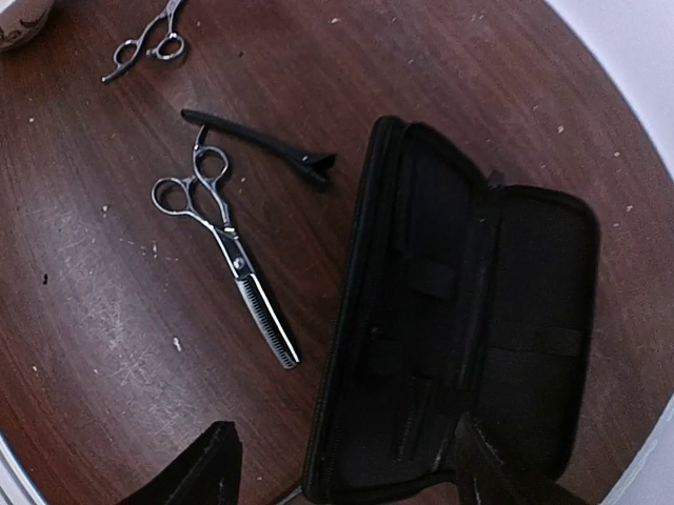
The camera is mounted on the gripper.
After a horizontal mirror of the image, is the black pouch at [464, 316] found to the left or right of the thin black clip? left
Would the NumPy slice img[:, img.shape[1] // 2:] include the black pouch? yes
